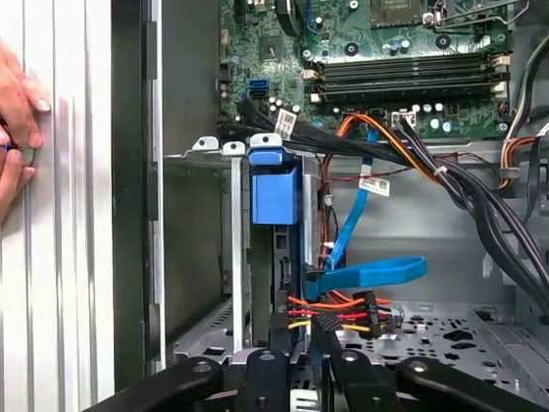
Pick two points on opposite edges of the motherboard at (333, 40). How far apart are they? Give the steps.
Physical span ~ 24.7 cm
Opposite edges: (221, 40), (509, 40)
Apparent span = 509 - 221 = 288 px
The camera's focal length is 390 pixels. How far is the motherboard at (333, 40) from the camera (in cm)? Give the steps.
Distance = focal length * physical span / apparent span = 390 * 24.7 / 288 = 33.4 cm
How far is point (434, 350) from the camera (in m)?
0.264
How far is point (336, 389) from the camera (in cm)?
10.2
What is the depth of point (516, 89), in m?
0.317
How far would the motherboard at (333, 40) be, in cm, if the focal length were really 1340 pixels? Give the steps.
Distance = focal length * physical span / apparent span = 1340 * 24.7 / 288 = 114.9 cm
